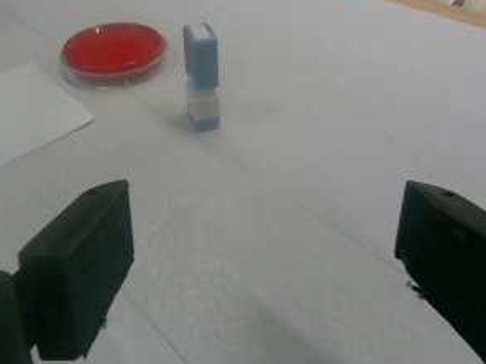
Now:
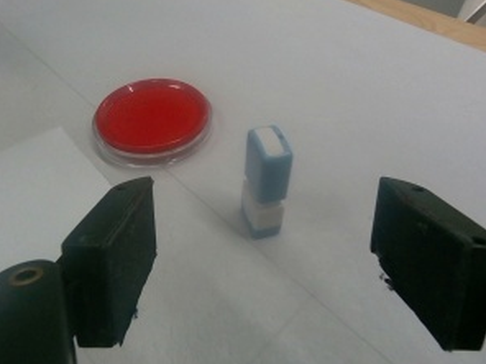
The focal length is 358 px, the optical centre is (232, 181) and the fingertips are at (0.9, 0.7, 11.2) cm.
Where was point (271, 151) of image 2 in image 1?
[200, 37]
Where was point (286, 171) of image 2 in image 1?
[214, 55]
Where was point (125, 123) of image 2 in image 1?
[89, 53]
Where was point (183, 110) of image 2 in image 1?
[141, 43]
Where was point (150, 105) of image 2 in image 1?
[112, 40]
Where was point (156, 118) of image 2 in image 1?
[117, 50]
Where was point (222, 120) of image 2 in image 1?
[176, 55]
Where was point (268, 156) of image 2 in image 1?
[195, 39]
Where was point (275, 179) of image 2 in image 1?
[206, 65]
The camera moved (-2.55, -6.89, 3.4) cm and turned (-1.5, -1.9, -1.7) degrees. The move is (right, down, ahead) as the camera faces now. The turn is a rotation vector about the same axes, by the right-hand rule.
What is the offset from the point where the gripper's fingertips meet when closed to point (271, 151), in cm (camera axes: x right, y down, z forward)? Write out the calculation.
Same point in image 1: (200, 37)
Lens distortion: small
Corrected for the turn = (200, 37) rotated by (1.5, 1.9, 1.7) degrees = (216, 26)
Shift in y = 26 − 151 = -125 px
Pixels from centre = 26 − 181 = -155 px
Depth = (focal length × move down − pixels from centre × move ahead) / shift = (358 × (-6.89) − (-155) × 3.4) / (-125) = (-2466.62 − (-527)) / (-125) = -1939.62 / (-125) = 15.5 cm
Right of the camera = (x − centre x) × depth / focal length = (271 − 232) × 15.5 / 358 = 1.7 cm
Down from the camera = (y − centre y) × depth / focal length = (151 − 181) × 15.5 / 358 = -1.3 cm
From the fingertips = (right, down, depth) − fingertips = (1.7, -1.3, 15.5) − (0.9, 0.7, 11.2) = (0.8, -2.0, 4.3) cm
Between the fingers? no
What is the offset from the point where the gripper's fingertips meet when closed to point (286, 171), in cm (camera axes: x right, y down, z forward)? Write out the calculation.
Same point in image 1: (214, 55)
Lens distortion: small
Corrected for the turn = (214, 55) rotated by (1.5, 1.9, 1.7) degrees = (230, 44)
Shift in y = 44 − 171 = -127 px
Pixels from centre = 44 − 181 = -137 px
Depth = (focal length × move down − pixels from centre × move ahead) / shift = (358 × (-6.89) − (-137) × 3.4) / (-127) = (-2466.62 − (-465.8)) / (-127) = -2000.82 / (-127) = 15.8 cm
Right of the camera = (x − centre x) × depth / focal length = (286 − 232) × 15.8 / 358 = 2.4 cm
Down from the camera = (y − centre y) × depth / focal length = (171 − 181) × 15.8 / 358 = -0.4 cm
From the fingertips = (right, down, depth) − fingertips = (2.4, -0.4, 15.8) − (0.9, 0.7, 11.2) = (1.5, -1.1, 4.6) cm
Between the fingers? no
